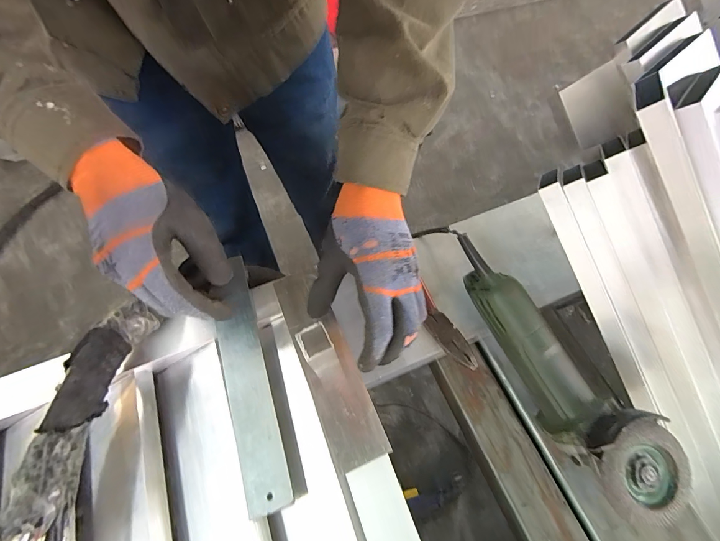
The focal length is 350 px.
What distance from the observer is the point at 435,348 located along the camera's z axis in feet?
1.37

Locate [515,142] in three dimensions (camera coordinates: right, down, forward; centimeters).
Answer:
(64.3, -52.8, 143.3)

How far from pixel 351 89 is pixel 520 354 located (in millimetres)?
315

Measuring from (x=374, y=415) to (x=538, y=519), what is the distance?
9.39 inches

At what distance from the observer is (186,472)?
34.1cm

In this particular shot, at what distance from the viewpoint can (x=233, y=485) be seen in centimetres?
34.6

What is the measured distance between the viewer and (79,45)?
1.311 feet

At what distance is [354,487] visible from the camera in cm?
30.6

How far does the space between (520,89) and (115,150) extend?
177.3 cm

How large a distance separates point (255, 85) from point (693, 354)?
0.61m

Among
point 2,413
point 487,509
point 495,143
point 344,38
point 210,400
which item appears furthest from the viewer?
point 495,143

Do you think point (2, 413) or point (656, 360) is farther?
point (2, 413)

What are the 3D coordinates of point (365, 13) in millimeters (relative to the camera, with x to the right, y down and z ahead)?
(5, -218, 297)

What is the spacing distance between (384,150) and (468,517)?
0.94 metres

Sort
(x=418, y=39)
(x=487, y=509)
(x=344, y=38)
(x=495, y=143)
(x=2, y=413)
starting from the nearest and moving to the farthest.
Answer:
1. (x=418, y=39)
2. (x=344, y=38)
3. (x=2, y=413)
4. (x=487, y=509)
5. (x=495, y=143)

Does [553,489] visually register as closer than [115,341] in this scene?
No

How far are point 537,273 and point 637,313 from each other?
0.366 ft

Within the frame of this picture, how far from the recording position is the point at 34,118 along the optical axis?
0.26 metres

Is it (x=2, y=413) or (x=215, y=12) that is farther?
(x=2, y=413)

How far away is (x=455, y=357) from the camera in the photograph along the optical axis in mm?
404

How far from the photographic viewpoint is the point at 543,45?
1.71 meters

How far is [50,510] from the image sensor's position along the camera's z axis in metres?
0.28

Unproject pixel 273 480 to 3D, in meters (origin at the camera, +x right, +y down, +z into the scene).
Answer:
(-0.075, 0.184, 0.312)
